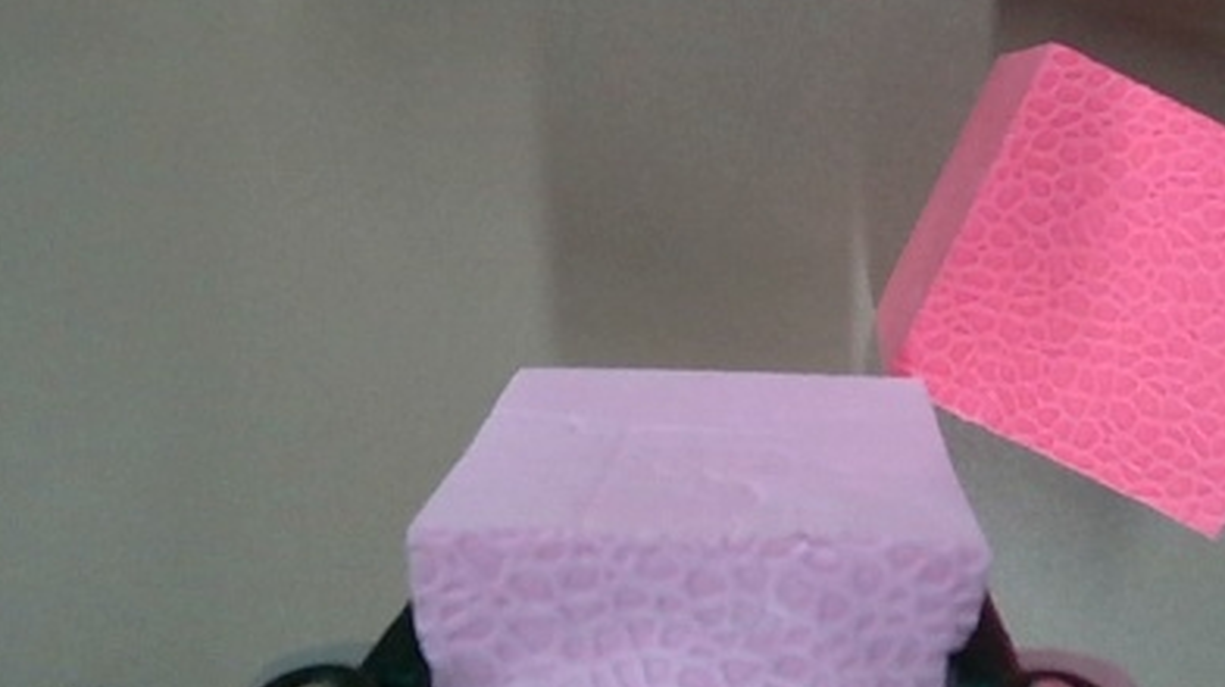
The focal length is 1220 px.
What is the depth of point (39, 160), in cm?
25.8
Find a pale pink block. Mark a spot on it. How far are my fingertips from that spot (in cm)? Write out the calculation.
Where the fingertips would meet: pixel (712, 630), depth ≈ 16.4 cm
Pale pink block: pixel (698, 588), depth ≈ 12.4 cm
Forward = object depth - fingertip depth = 12.4 - 16.4 = -4.0 cm
Right of the fingertips ≈ 0.1 cm
Down from the fingertips ≈ -1.9 cm
Straight-line distance = √(forward² + right² + down²) = √((-4.0)² + 0.1² + (-1.9)²) = 4.4 cm
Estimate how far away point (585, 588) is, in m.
0.124
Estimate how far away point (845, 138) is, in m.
0.251
